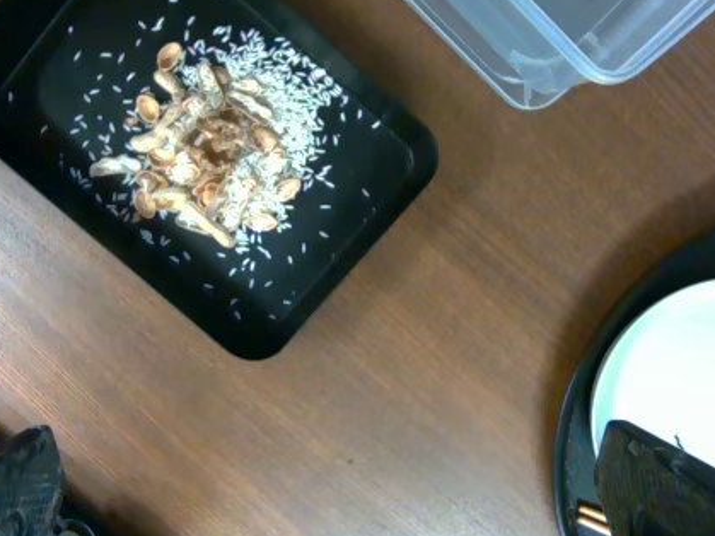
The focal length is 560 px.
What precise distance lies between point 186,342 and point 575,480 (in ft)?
0.966

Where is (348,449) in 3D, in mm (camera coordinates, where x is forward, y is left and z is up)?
(402, 7, -131)

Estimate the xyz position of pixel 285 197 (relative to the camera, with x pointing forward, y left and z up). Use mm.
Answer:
(374, 49, 48)

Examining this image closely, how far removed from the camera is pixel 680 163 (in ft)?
1.265

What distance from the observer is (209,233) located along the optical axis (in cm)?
37.4

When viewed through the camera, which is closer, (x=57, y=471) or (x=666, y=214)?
(x=57, y=471)

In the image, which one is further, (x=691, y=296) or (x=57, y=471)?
(x=691, y=296)

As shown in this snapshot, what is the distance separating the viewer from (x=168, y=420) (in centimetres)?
39.5

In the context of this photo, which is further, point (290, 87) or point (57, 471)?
point (290, 87)

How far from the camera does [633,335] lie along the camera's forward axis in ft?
1.269

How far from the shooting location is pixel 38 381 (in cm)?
38.9

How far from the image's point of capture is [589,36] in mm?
372

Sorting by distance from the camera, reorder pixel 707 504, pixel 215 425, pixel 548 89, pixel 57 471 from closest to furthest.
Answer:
pixel 707 504 → pixel 57 471 → pixel 548 89 → pixel 215 425

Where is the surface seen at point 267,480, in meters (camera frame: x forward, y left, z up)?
(0.403, 0.066, -0.155)

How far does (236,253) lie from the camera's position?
37.9 centimetres

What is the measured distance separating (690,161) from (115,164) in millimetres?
393

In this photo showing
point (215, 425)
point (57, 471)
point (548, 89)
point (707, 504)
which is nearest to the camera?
point (707, 504)

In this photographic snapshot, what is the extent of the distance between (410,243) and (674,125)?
0.197m

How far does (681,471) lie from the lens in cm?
7.6

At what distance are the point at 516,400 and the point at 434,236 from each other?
0.132 meters

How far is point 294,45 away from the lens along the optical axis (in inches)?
14.31

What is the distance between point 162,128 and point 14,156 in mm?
104

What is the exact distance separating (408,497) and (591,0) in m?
0.366
